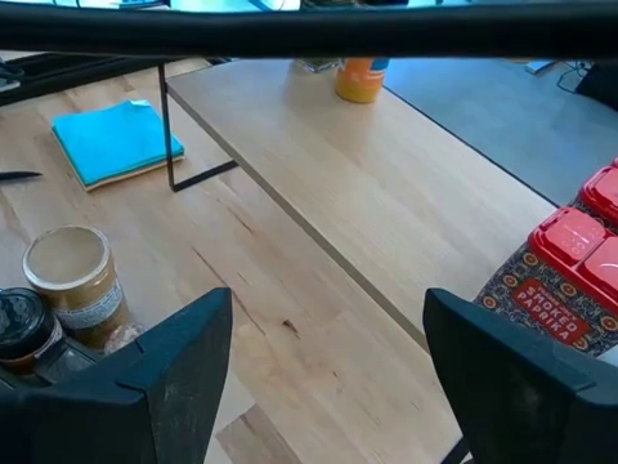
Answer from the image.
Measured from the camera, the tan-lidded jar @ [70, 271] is 29.7 centimetres away.
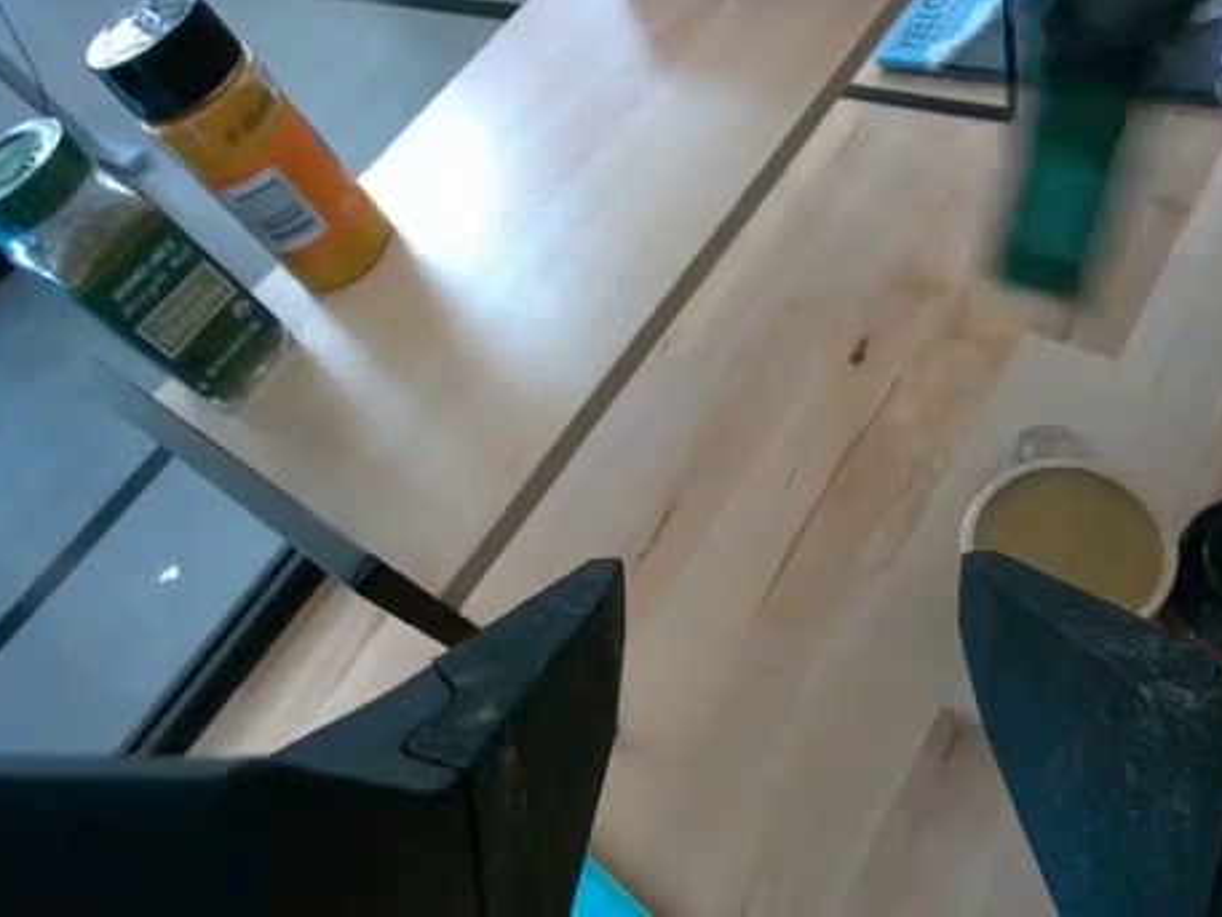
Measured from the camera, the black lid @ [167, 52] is 28.8 centimetres away.
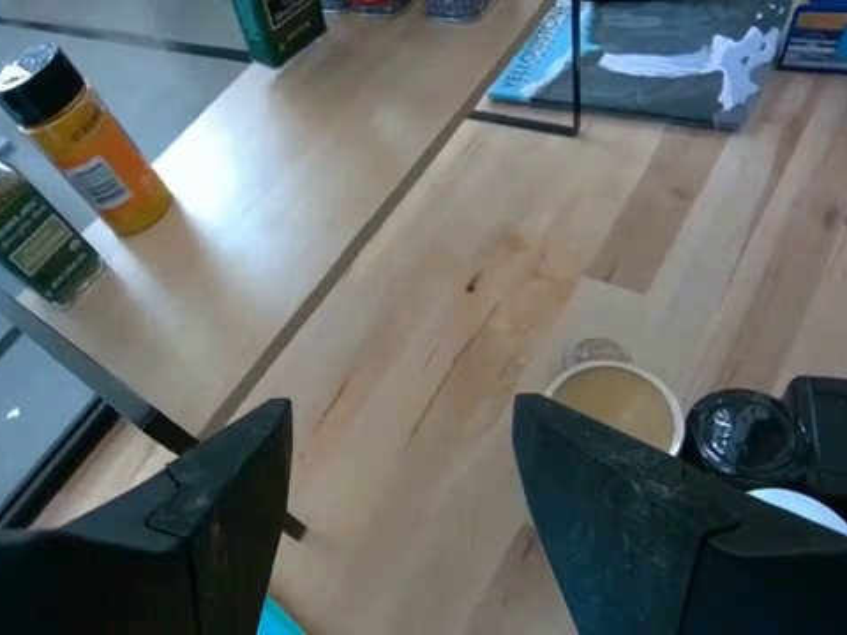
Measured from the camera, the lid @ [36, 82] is 29.8 centimetres away.
